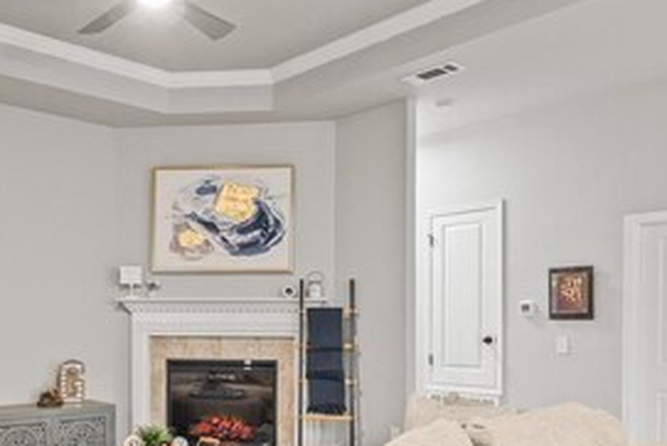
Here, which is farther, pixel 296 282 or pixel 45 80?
pixel 296 282

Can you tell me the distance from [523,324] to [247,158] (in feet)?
7.88

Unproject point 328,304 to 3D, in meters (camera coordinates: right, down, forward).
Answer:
(-0.06, 0.63, 5.89)

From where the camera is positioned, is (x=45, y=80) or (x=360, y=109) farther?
(x=360, y=109)

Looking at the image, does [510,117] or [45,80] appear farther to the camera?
[510,117]

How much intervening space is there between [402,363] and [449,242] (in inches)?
56.4

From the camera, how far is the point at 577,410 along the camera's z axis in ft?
9.47

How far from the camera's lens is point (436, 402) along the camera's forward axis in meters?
4.45

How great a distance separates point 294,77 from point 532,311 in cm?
242

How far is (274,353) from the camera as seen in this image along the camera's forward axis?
5821mm

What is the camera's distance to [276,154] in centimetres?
605

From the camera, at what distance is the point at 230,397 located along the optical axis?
19.3 feet

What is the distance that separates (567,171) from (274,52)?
88.0 inches

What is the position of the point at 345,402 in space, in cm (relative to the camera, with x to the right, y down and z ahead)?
(8, 133, 565)

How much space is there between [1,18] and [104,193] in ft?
5.50

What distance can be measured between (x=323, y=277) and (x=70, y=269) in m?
1.93

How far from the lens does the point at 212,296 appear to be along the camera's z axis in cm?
585

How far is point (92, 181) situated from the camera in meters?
5.79

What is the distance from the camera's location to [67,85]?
5012 millimetres

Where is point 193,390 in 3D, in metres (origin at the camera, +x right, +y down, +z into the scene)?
(-1.10, 1.31, 5.83)

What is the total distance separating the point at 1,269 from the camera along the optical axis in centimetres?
512
